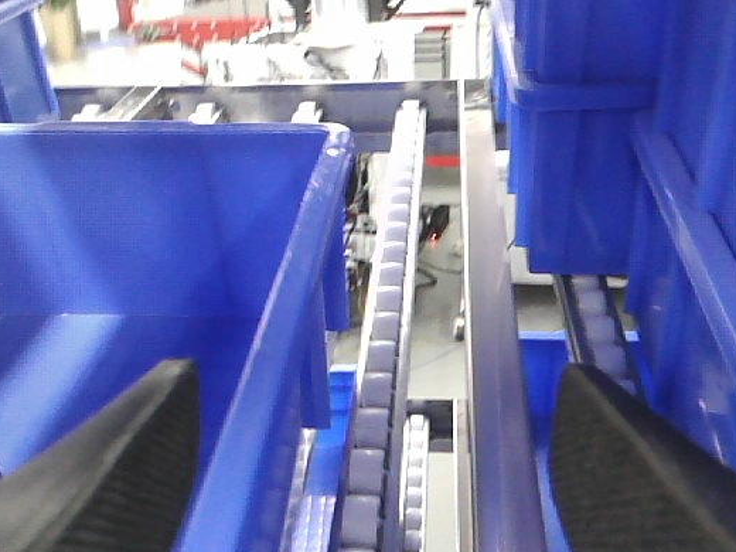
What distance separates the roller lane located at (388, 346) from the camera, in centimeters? 57.7 cm
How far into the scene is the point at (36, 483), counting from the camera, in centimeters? 8.6 cm
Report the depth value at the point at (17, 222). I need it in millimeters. 559 mm
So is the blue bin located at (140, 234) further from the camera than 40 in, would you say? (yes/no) No
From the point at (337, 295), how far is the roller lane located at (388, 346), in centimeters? 6.8 cm
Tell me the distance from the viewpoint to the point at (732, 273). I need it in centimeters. 33.8 cm
